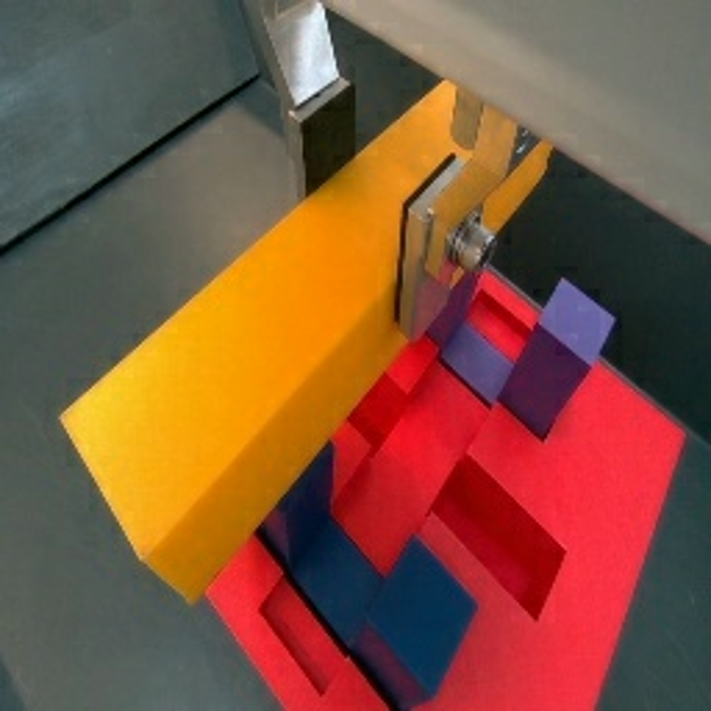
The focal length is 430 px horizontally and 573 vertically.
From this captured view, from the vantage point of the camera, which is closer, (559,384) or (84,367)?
(559,384)

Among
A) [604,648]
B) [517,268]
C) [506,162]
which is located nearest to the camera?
[506,162]

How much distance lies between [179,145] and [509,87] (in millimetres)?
423

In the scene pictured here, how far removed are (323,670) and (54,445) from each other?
21.1 cm

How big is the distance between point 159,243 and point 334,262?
0.950 ft

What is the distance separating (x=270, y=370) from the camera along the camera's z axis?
0.108 metres

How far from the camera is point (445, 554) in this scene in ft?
0.708

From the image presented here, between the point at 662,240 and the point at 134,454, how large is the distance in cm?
31.2

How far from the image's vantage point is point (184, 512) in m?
0.092

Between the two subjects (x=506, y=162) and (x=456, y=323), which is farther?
(x=456, y=323)

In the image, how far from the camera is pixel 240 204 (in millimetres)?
390

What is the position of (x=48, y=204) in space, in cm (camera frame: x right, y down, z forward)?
(-25.3, -9.6, 36.4)

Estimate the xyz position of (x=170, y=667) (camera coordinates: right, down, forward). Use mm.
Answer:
(-96, 128, 234)

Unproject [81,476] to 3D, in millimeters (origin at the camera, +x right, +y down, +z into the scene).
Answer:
(-170, 58, 276)

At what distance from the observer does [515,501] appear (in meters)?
0.231

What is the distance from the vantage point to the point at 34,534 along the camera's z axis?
0.848ft

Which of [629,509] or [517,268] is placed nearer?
[629,509]

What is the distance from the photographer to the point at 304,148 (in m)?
0.129

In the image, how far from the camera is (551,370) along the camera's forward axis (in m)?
0.220

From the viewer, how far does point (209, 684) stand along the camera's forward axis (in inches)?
9.14

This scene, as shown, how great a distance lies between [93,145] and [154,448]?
37.1 centimetres

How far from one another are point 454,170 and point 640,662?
26.2 centimetres

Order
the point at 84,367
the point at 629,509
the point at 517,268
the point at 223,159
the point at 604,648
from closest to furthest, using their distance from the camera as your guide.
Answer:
the point at 604,648
the point at 629,509
the point at 84,367
the point at 517,268
the point at 223,159
